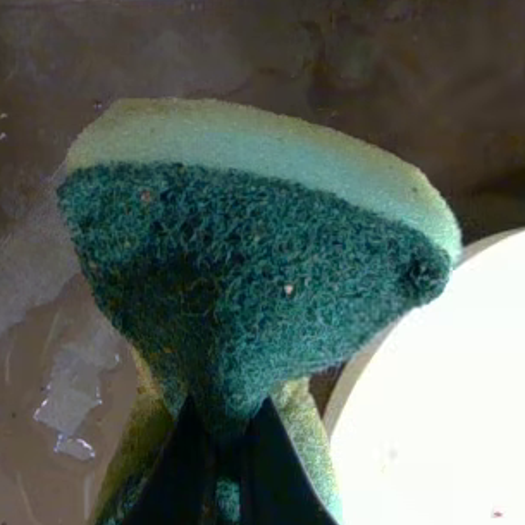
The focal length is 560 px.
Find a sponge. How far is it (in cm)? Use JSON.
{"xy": [264, 236], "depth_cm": 7.5}
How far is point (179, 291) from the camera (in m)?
0.078
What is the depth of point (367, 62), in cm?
18.0
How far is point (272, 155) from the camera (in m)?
0.076
